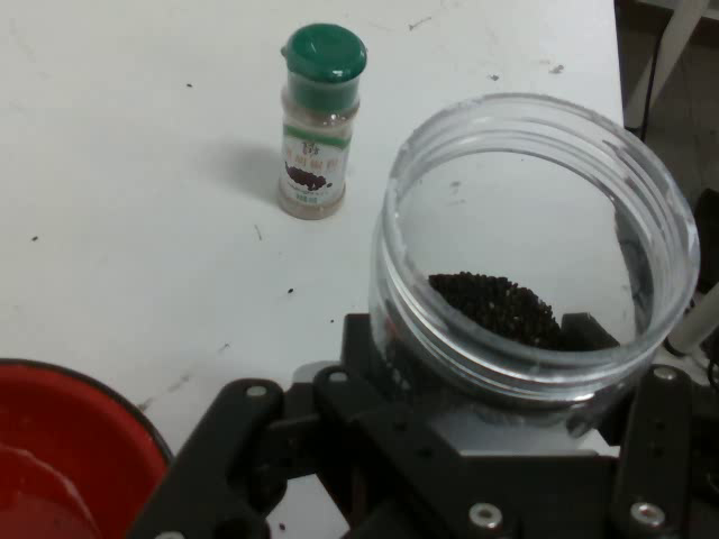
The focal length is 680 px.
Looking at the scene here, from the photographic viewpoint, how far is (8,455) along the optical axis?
0.269 m

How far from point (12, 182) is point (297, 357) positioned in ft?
0.613

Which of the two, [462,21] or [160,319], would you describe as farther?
[462,21]

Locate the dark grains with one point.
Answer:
(499,309)

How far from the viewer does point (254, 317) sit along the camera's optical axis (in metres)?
0.344

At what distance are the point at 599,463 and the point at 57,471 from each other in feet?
0.745

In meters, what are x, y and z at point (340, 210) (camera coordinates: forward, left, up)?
(0.386, 0.011, 0.033)

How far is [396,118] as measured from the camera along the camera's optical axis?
0.432 metres

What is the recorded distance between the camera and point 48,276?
0.345 meters

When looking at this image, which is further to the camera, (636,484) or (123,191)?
(123,191)

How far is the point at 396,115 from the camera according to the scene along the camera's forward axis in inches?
17.08

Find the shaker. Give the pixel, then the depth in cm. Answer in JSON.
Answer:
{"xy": [321, 125], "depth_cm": 32.1}

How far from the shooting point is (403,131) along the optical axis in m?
0.426

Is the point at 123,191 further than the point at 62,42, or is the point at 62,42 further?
the point at 62,42

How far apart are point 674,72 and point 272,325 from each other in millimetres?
1256

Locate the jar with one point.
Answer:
[527,247]

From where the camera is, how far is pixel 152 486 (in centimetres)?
24.1

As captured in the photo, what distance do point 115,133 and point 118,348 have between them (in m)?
0.142

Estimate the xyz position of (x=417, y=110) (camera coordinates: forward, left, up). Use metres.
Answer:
(0.438, -0.037, 0.102)

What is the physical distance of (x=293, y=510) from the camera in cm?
29.5
